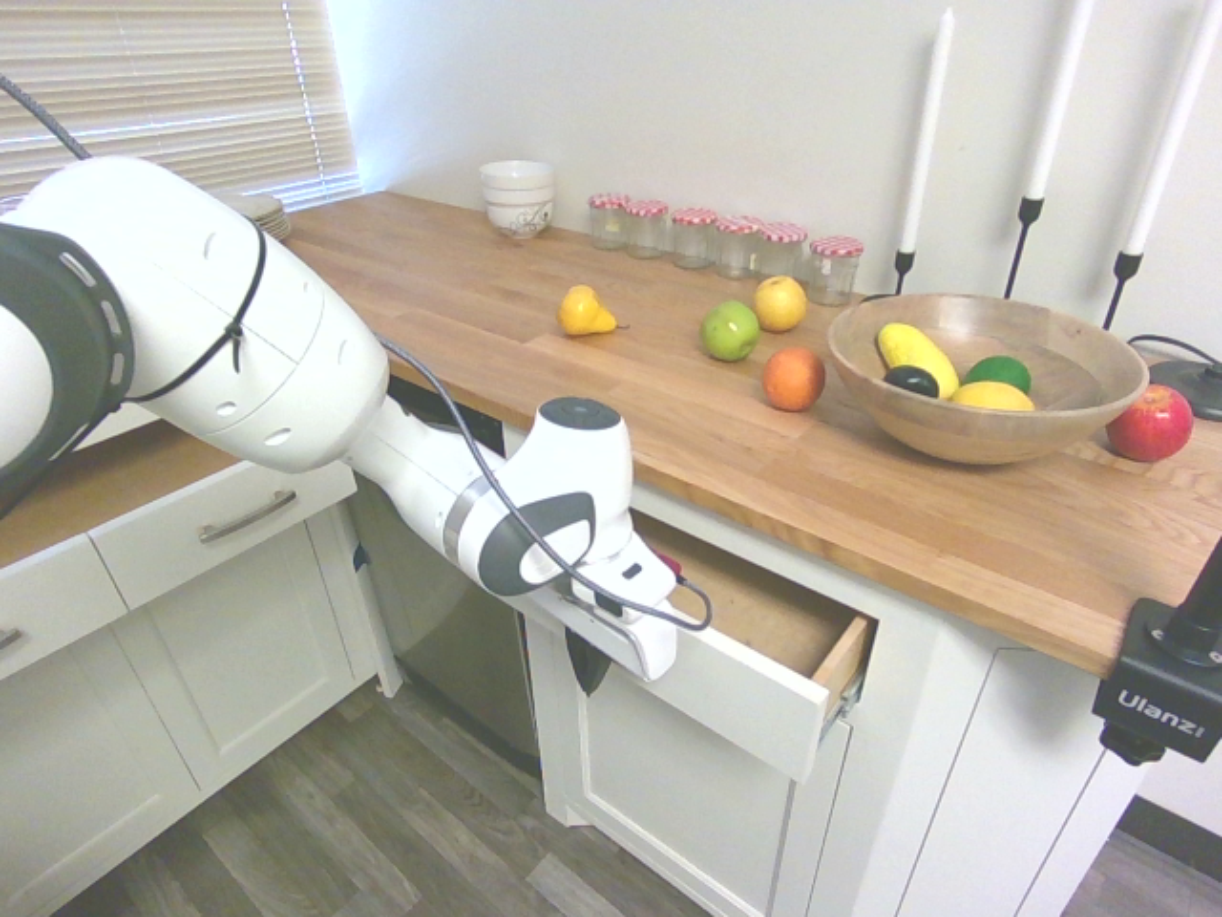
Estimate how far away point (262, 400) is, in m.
0.353
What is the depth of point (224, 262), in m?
0.324
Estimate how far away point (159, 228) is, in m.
0.304
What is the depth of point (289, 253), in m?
0.362
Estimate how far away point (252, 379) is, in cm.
34.5
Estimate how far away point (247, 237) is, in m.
0.337
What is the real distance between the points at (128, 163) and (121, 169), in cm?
0.6
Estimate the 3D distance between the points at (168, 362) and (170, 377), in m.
0.009
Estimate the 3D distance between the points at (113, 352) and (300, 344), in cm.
8.6
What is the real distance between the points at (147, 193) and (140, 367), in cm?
7.2
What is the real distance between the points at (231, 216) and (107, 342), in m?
0.090
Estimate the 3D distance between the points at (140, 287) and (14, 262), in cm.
6.0
